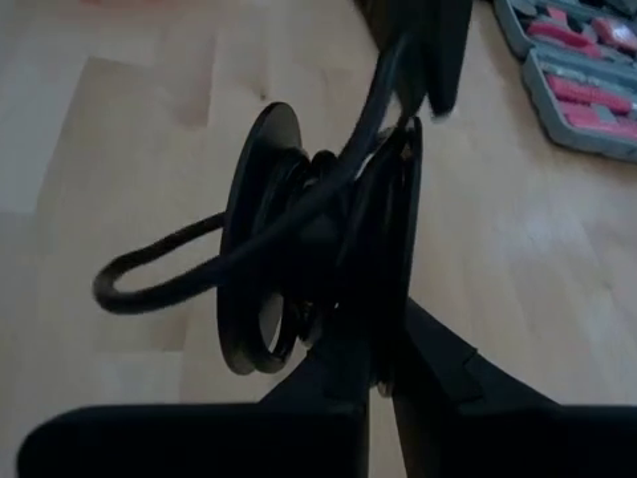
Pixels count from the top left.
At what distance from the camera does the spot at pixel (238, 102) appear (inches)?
12.6 inches
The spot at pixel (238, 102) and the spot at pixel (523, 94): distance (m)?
0.287 meters
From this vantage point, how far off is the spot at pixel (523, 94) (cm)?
42.3 centimeters
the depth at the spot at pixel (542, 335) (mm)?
274 millimeters
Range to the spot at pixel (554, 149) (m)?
0.388 meters
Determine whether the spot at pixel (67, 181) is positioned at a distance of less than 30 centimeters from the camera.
yes
